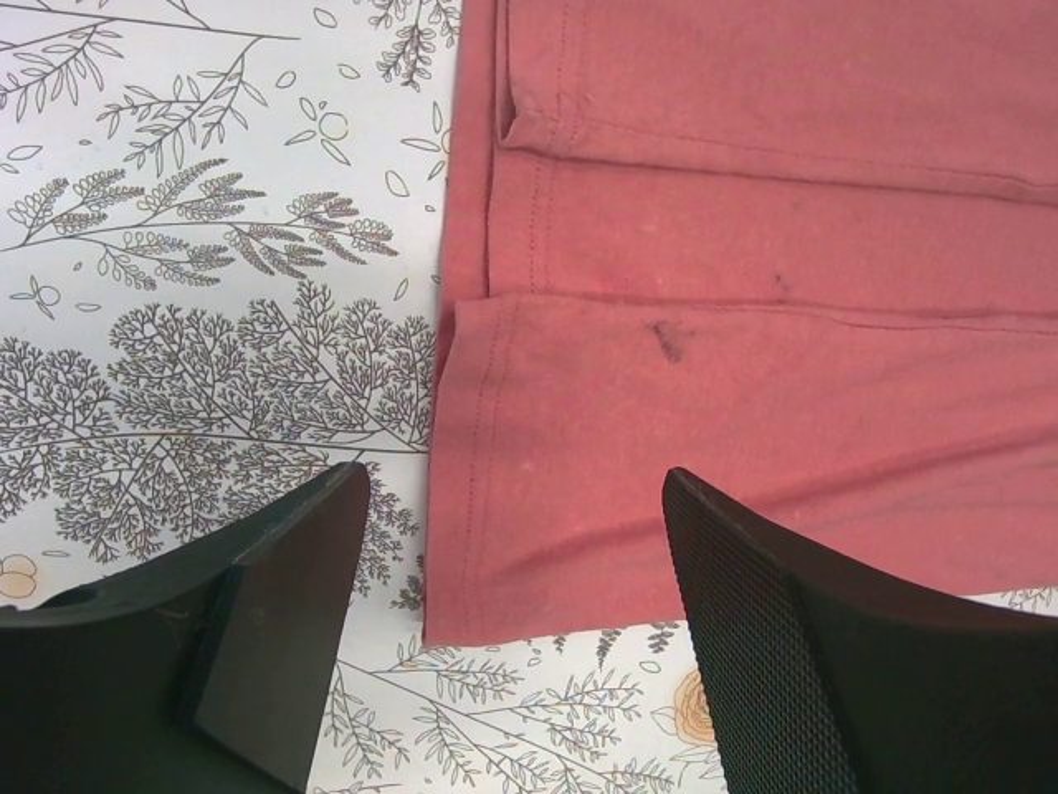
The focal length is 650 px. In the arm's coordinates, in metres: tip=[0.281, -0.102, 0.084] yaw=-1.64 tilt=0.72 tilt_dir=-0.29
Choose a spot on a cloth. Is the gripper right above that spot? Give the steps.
Cloth: pixel (814, 323)
Where the gripper would land: (475, 424)
Gap right in the image ≈ 0.118 m
Gap up in the image ≈ 0.032 m
Image right, in the arm's axes = (cos(yaw), sin(yaw)) = (cos(-1.64), sin(-1.64)) = (-0.069, -0.998)
Image up, in the arm's axes = (-sin(yaw), cos(yaw)) = (0.998, -0.069)
Move = gap right × image right + gap up × image up = 0.118 × (-0.069, -0.998) + 0.032 × (0.998, -0.069) = (0.024, -0.120) m
Goal = tip + move = (0.281, -0.102) + (0.024, -0.120) = (0.305, -0.222) m
Length of the move = √(0.024² + (-0.120)²) = 0.122 m
Lined up (within 0.02 m)? 0.122 ≥ 0.02, so no
